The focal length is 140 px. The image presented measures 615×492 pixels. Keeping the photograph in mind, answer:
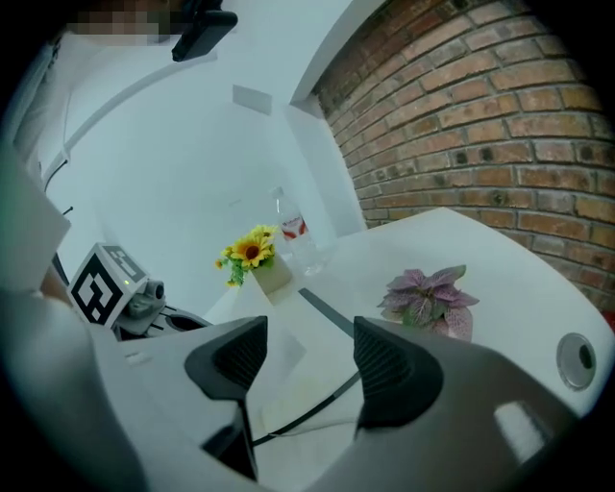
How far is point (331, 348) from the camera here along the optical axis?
170 millimetres

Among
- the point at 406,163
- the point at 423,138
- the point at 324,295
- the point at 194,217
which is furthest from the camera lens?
the point at 194,217

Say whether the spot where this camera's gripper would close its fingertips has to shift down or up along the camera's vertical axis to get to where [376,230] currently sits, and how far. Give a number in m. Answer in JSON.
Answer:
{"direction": "up", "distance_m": 0.097}

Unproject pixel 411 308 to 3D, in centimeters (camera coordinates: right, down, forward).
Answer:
(9.1, 5.7, 10.5)

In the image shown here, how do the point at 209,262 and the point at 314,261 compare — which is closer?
the point at 314,261

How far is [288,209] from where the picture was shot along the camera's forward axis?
1.032 feet

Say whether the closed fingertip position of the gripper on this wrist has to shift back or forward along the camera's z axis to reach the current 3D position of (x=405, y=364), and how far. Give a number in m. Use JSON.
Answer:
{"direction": "back", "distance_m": 0.064}

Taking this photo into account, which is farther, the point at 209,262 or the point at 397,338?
the point at 209,262

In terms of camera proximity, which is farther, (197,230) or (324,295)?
(197,230)

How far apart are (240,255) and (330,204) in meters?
0.52

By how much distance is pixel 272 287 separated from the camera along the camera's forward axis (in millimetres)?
360

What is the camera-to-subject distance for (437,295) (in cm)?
10.0

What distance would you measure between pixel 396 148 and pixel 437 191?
0.21 m

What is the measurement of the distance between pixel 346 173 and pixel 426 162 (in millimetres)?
407

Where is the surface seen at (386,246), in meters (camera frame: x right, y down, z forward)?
(0.198, 0.007, 0.339)

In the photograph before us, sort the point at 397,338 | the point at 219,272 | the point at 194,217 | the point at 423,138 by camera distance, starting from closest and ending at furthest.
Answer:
the point at 397,338 < the point at 423,138 < the point at 194,217 < the point at 219,272

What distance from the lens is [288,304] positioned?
29.6 centimetres

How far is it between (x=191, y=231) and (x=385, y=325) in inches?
32.89

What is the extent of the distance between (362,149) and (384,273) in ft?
1.86

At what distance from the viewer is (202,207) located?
0.62 metres

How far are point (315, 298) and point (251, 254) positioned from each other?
0.18 metres

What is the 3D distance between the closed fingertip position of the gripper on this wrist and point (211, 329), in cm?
6.3

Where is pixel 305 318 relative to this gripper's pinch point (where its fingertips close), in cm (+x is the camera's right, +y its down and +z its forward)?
(0.2, 8.0, 13.4)

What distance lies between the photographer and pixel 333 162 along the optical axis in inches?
26.84

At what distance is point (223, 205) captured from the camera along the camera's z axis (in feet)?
2.16

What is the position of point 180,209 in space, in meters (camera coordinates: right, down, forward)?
(-0.636, -0.172, 0.579)

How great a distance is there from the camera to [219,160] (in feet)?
2.02
